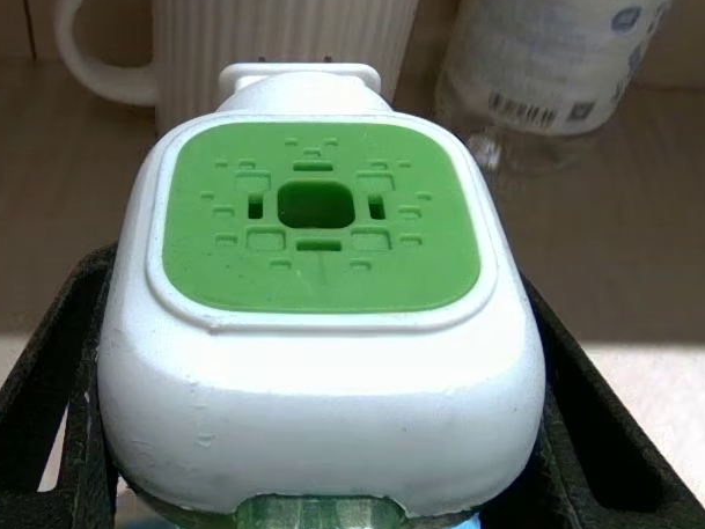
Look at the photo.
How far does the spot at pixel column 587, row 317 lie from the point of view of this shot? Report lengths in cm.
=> 27.7
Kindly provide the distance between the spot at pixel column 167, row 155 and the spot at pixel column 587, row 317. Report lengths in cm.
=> 20.9
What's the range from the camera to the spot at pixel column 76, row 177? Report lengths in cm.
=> 27.1
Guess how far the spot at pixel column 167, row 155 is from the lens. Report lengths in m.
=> 0.099
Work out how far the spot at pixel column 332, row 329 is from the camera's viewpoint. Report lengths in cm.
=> 8.1
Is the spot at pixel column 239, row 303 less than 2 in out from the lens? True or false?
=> false
